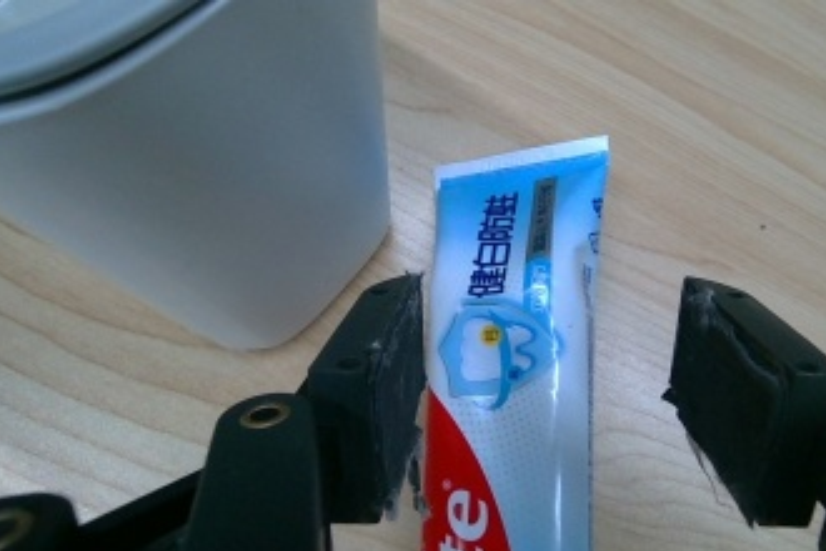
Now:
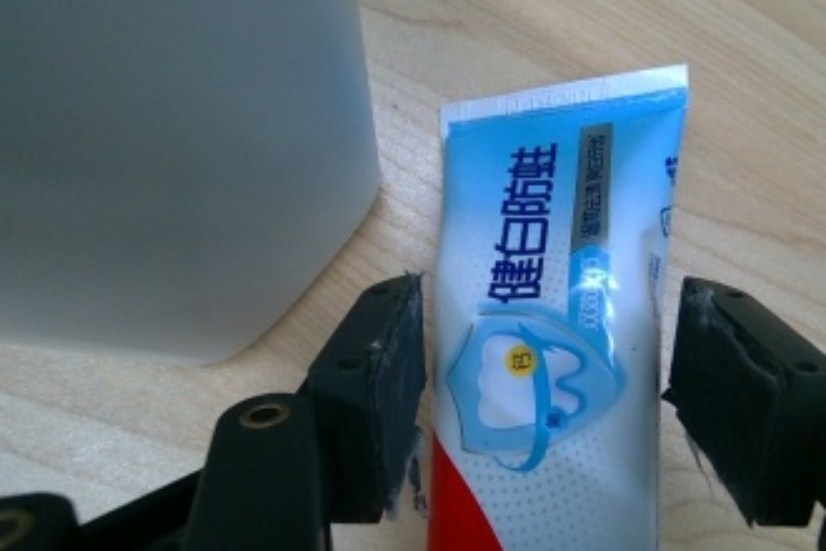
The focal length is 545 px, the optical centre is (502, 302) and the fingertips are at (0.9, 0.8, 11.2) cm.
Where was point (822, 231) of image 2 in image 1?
[723, 255]
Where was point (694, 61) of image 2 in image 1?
[623, 133]
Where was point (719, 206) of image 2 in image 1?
[644, 237]
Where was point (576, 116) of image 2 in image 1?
[532, 172]
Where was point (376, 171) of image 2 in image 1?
[387, 213]
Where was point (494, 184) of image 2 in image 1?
[472, 220]
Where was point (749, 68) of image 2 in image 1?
[665, 138]
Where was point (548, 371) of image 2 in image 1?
[510, 342]
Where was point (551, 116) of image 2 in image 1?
[514, 173]
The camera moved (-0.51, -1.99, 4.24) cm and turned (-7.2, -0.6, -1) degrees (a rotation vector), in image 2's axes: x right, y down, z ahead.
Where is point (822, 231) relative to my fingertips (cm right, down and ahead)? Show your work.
Same point in image 1: (723, 255)
Lens distortion: small
With the camera's turn undone = (723, 255) rotated by (7.2, 0.6, 1) degrees = (735, 189)
Shift in x = 735 - 822 = -87 px
Pixels from centre = 735 - 502 = 233 px
Depth = (focal length * move right - pixels from centre * move ahead) / shift = (545 * (-0.51) - 233 * 4.24) / (-87) = (-277.95 - 987.92) / (-87) = -1265.87 / (-87) = 14.6 cm
Right of the camera = (x - centre x) * depth / focal length = (822 - 502) * 14.6 / 545 = 8.6 cm
Down from the camera = (y - centre y) * depth / focal length = (231 - 302) * 14.6 / 545 = -1.9 cm
From the fingertips = (right, down, depth) - fingertips = (8.6, -1.9, 14.6) - (0.9, 0.8, 11.2) = (7.7, -2.7, 3.4) cm
If I closed now, would that point be between the fingertips? no
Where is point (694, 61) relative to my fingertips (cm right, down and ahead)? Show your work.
Same point in image 1: (623, 133)
Lens distortion: small
With the camera's turn undone = (623, 133) rotated by (7.2, 0.6, 1) degrees = (639, 56)
Shift in x = 639 - 694 = -55 px
Pixels from centre = 639 - 502 = 137 px
Depth = (focal length * move right - pixels from centre * move ahead) / shift = (545 * (-0.51) - 137 * 4.24) / (-55) = (-277.95 - 580.88) / (-55) = -858.83 / (-55) = 15.6 cm
Right of the camera = (x - centre x) * depth / focal length = (694 - 502) * 15.6 / 545 = 5.5 cm
Down from the camera = (y - centre y) * depth / focal length = (61 - 302) * 15.6 / 545 = -6.9 cm
From the fingertips = (right, down, depth) - fingertips = (5.5, -6.9, 15.6) - (0.9, 0.8, 11.2) = (4.6, -7.7, 4.4) cm
If I closed now, would that point be between the fingertips? no
